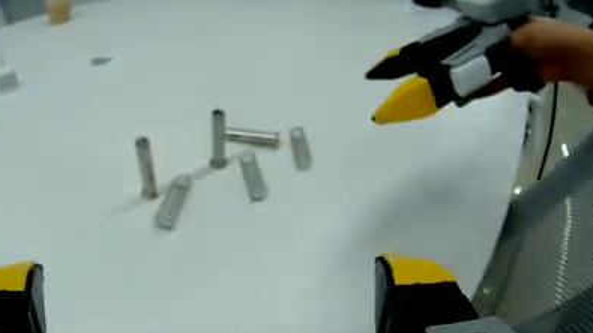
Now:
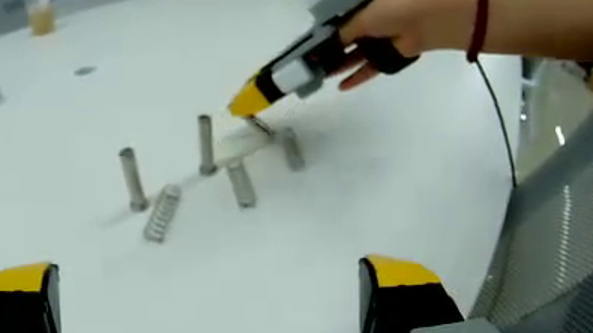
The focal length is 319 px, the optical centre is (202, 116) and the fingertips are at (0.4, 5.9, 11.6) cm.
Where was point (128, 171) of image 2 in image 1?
[142, 160]
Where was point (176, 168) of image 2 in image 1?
[188, 160]
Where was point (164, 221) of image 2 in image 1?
[174, 210]
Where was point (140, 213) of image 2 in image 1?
[151, 201]
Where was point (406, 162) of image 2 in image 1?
[412, 166]
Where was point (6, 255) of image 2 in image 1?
[13, 239]
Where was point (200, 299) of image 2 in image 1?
[206, 286]
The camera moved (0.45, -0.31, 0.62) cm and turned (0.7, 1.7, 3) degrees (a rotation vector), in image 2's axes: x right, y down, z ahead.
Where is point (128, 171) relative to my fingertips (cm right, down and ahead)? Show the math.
Match in image 1: (142, 160)
Lens distortion: small
With the camera's turn undone = (142, 160) rotated by (-0.7, -1.7, -3) degrees = (135, 168)
Parallax in x = 135 - 128 = 7 px, too small to triangulate
Estimated depth ≈ 23.6 cm
Right of the camera ≈ -5.7 cm
Down from the camera ≈ 4.2 cm
Offset = (right, down, depth) - fingertips = (-5.7, 4.2, 23.6) - (0.4, 5.9, 11.6) = (-6.1, -1.7, 12.0) cm
Would closing now pinch that exact spot? no
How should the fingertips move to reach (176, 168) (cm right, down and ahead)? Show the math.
Match in image 1: (188, 160)
Lens distortion: small
With the camera's turn undone = (188, 160) rotated by (-0.7, -1.7, -3) degrees = (181, 165)
Parallax in x = 181 - 176 = 5 px, too small to triangulate
Estimated depth ≈ 30.2 cm
Right of the camera ≈ -2.5 cm
Down from the camera ≈ 5.1 cm
Offset = (right, down, depth) - fingertips = (-2.5, 5.1, 30.2) - (0.4, 5.9, 11.6) = (-2.9, -0.8, 18.6) cm
Would closing now pinch that exact spot? no
